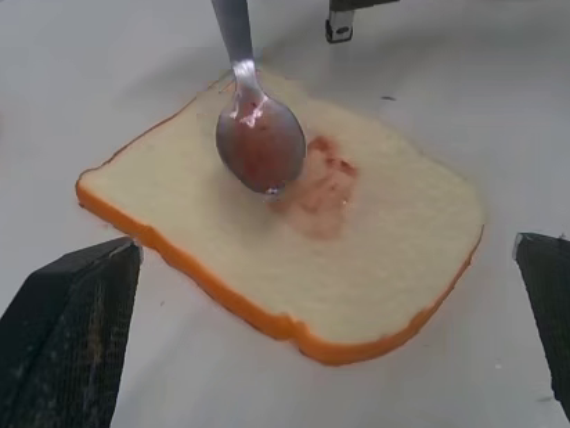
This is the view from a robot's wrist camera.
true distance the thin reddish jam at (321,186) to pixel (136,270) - 13.5 cm.
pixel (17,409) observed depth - 5.9 cm.
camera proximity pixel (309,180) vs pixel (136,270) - Pixel (136,270).
